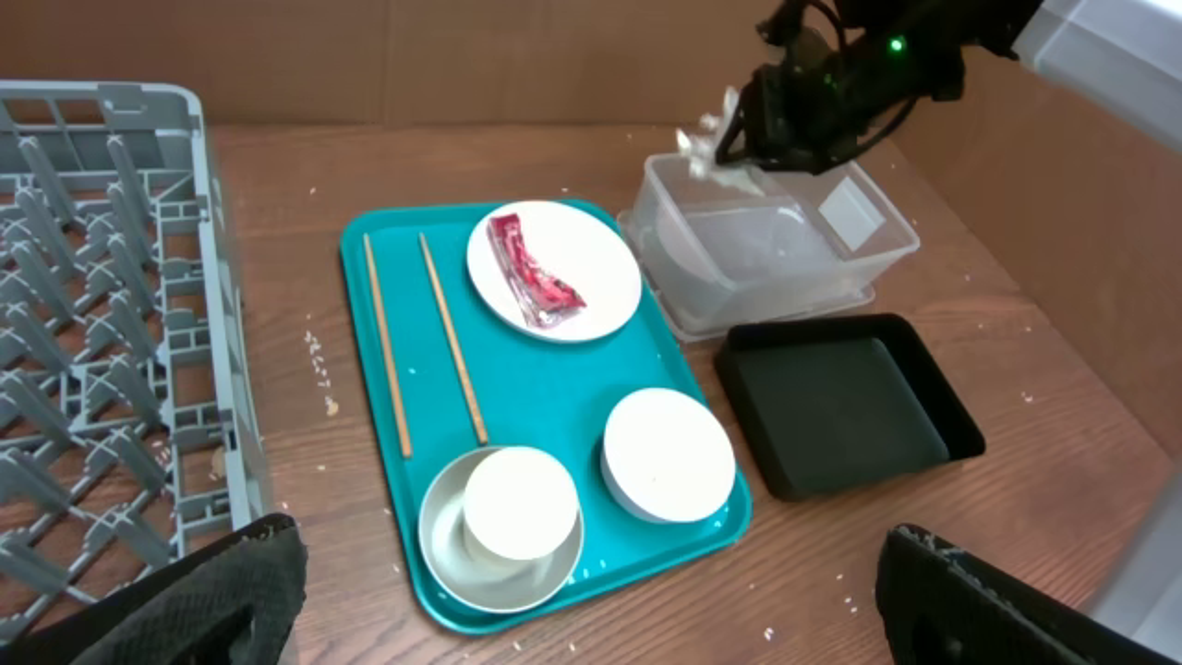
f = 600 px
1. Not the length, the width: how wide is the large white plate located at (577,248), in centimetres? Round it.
19 centimetres
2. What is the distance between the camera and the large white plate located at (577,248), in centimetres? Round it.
67 centimetres
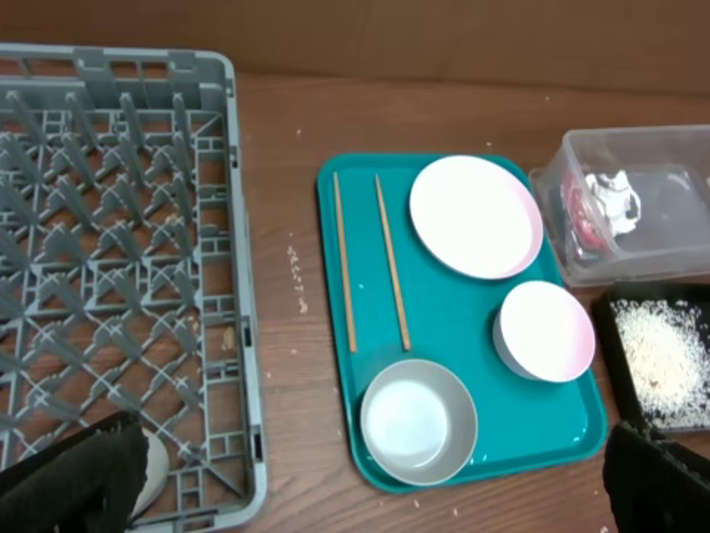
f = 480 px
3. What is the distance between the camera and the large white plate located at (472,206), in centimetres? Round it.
65 centimetres
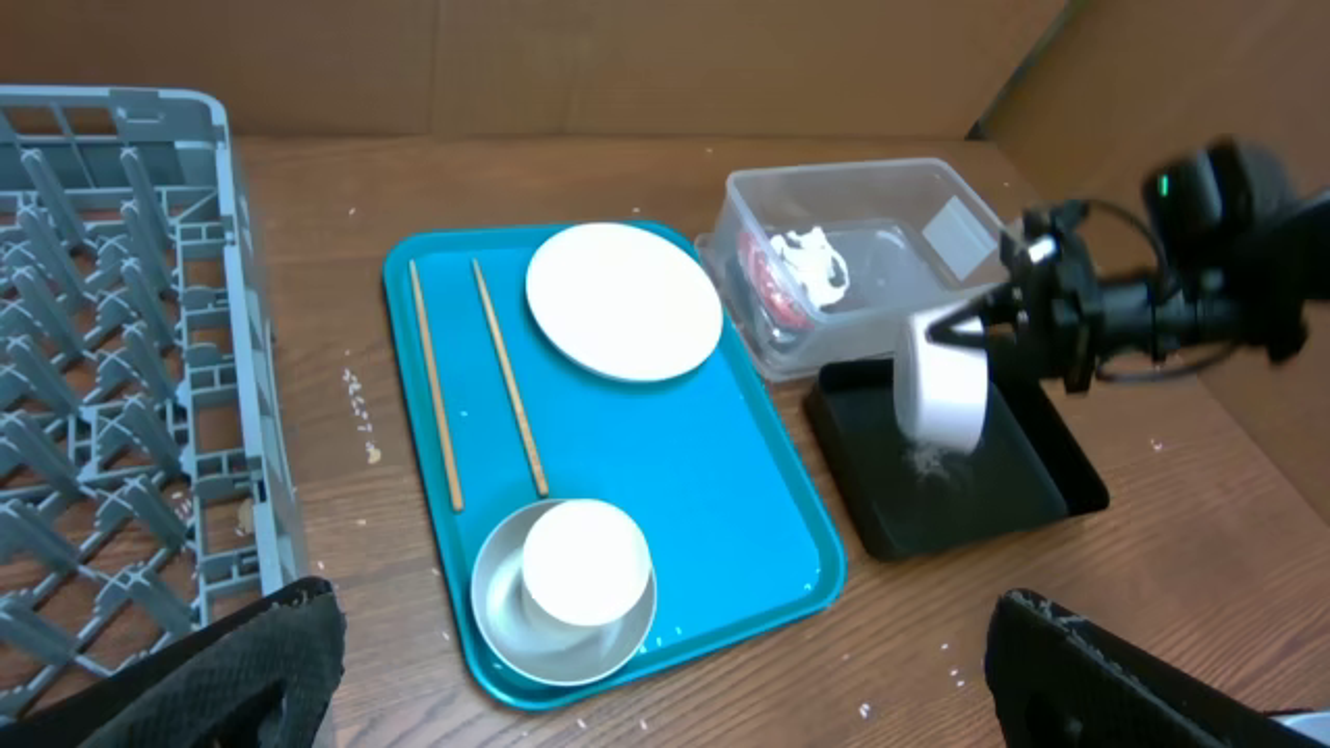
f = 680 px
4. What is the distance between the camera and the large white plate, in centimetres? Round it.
65 centimetres
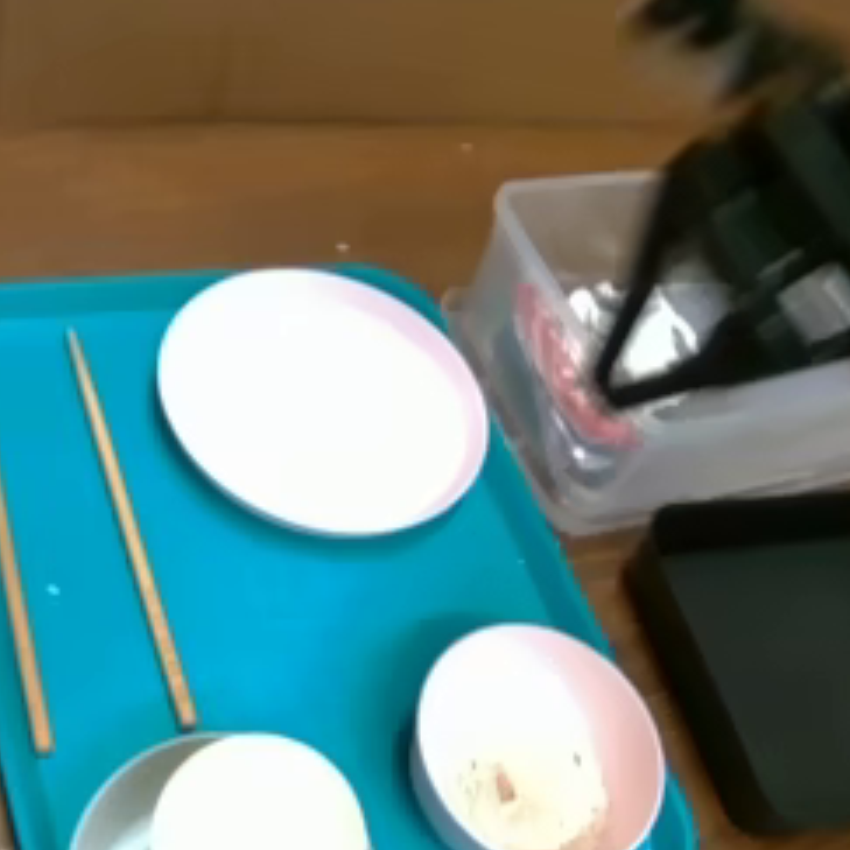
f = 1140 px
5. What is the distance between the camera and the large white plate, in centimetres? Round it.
65 centimetres
